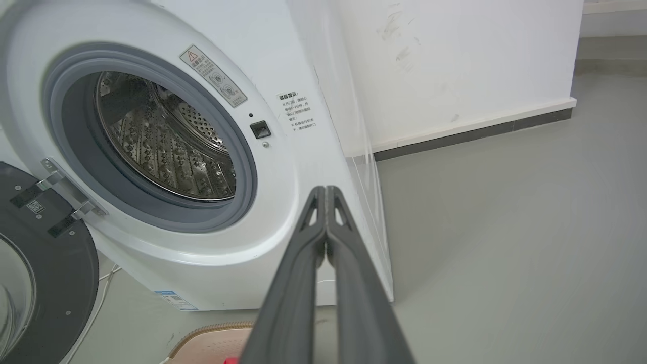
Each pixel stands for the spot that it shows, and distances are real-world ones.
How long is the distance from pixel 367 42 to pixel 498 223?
630 mm

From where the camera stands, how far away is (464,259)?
0.59 metres

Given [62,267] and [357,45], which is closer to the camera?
[62,267]

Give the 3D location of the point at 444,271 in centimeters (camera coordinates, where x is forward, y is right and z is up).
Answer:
(58.0, 28.9, -21.8)

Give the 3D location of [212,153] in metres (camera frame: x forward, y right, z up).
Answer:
(0.823, -0.364, 0.083)

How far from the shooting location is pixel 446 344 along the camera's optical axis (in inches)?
18.40

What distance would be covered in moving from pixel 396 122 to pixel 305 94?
2.301 ft

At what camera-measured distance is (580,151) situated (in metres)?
0.69

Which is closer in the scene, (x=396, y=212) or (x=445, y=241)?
(x=445, y=241)

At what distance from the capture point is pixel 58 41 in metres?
0.29

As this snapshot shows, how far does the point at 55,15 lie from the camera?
26.6 centimetres

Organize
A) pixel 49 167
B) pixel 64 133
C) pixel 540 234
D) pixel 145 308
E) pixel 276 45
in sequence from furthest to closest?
pixel 145 308, pixel 540 234, pixel 49 167, pixel 64 133, pixel 276 45

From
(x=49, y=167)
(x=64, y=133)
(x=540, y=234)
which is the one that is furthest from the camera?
(x=540, y=234)

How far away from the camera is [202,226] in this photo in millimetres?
476

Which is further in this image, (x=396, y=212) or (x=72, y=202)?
(x=396, y=212)

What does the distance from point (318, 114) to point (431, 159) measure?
73.7 centimetres

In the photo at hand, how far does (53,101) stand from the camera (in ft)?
1.11

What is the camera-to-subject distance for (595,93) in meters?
0.85

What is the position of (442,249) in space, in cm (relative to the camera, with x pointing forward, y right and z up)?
(62.5, 30.4, -17.9)

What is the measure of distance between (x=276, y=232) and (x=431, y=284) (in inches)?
15.08

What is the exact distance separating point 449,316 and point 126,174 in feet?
2.38

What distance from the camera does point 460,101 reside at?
827 mm

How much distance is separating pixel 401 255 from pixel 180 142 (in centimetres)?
73.1
